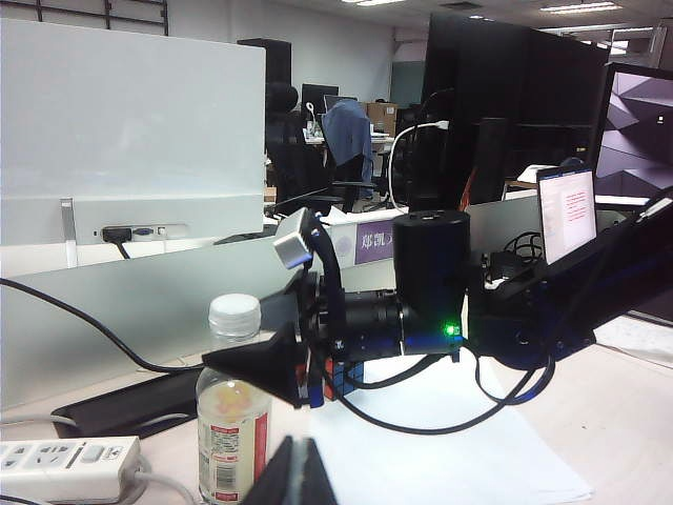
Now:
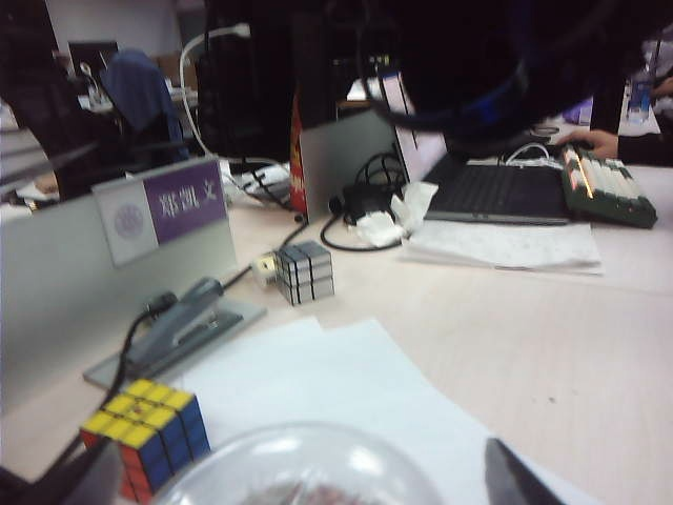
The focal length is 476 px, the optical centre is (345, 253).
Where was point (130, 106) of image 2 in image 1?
[338, 144]
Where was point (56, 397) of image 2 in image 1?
hidden
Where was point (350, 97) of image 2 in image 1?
[520, 179]
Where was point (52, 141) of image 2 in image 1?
[280, 164]
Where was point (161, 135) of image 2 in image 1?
[355, 171]
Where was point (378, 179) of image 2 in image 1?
[523, 251]
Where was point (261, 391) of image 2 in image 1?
[397, 367]
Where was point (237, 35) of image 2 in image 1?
[438, 127]
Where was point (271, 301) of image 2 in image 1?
hidden
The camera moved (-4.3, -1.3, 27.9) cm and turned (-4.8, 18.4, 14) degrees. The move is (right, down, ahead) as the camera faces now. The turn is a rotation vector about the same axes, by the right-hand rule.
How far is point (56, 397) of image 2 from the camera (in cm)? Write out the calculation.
Same point in image 1: hidden, so can't triangulate
Depth ≈ 46.1 cm
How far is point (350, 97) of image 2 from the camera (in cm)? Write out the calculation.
Same point in image 1: (520, 179)
Lens distortion: small
With the camera's turn undone = (520, 179) rotated by (4.8, -18.4, -14) degrees = (336, 122)
Shift in y = 122 - 97 = 25 px
Pixels from centre = 122 - 253 = -131 px
Depth = (focal length × move down - pixels from centre × move ahead) / shift = (476 × (-1.3) - (-131) × 27.9) / 25 = (-618.8 - (-3654.9)) / 25 = 3036.1 / 25 = 121.4 cm
